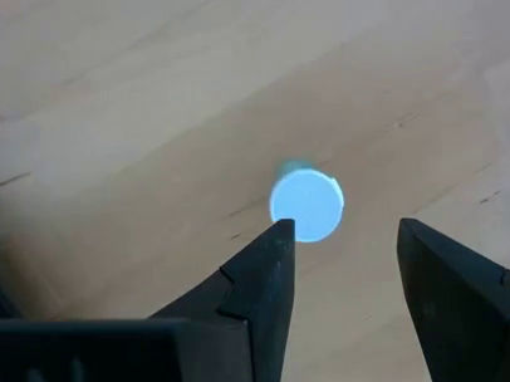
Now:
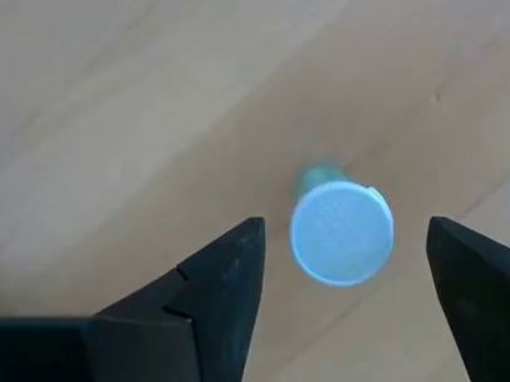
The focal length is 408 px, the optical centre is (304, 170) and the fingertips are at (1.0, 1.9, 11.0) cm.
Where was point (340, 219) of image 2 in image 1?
[307, 197]
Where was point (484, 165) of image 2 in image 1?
[425, 183]
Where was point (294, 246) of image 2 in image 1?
[272, 213]
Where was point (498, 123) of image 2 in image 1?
[440, 154]
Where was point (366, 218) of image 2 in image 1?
[325, 198]
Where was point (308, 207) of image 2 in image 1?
[284, 186]
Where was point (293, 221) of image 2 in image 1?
[272, 195]
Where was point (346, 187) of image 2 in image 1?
[315, 174]
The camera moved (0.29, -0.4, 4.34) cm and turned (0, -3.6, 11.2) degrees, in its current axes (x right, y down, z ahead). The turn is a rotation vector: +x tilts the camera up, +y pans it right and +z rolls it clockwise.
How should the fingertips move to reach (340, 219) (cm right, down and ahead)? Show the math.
Match in image 1: (307, 197)
Lens distortion: small
Corrected for the turn = (307, 197) rotated by (0, 3.6, -11.2) degrees = (338, 193)
Disparity in y = 193 − 219 = -26 px
Pixels from centre = 193 − 170 = 23 px
Depth = (focal length × move down − pixels from centre × move ahead) / disparity = (408 × (-0.4) − 23 × 4.34) / (-26) = (-163.2 − 99.82) / (-26) = -263.02 / (-26) = 10.1 cm
Right of the camera = (x − centre x) × depth / focal length = (340 − 304) × 10.1 / 408 = 0.9 cm
Down from the camera = (y − centre y) × depth / focal length = (219 − 170) × 10.1 / 408 = 1.2 cm
Offset = (right, down, depth) − fingertips = (0.9, 1.2, 10.1) − (1.0, 1.9, 11.0) = (-0.1, -0.7, -0.9) cm
Is that point where the fingertips would close? yes
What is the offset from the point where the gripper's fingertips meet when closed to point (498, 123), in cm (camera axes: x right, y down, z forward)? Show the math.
Match in image 1: (440, 154)
Lens distortion: small
Corrected for the turn = (440, 154) rotated by (0, 3.6, -11.2) degrees = (463, 124)
Disparity in x = 463 − 498 = -35 px
Pixels from centre = 463 − 304 = 159 px
Depth = (focal length × move right − pixels from centre × move ahead) / disparity = (408 × 0.29 − 159 × 4.34) / (-35) = (118.32 − 690.06) / (-35) = -571.74 / (-35) = 16.3 cm
Right of the camera = (x − centre x) × depth / focal length = (498 − 304) × 16.3 / 408 = 7.8 cm
Down from the camera = (y − centre y) × depth / focal length = (123 − 170) × 16.3 / 408 = -1.9 cm
Offset = (right, down, depth) − fingertips = (7.8, -1.9, 16.3) − (1.0, 1.9, 11.0) = (6.8, -3.8, 5.3) cm
Is that point where the fingertips would close? no
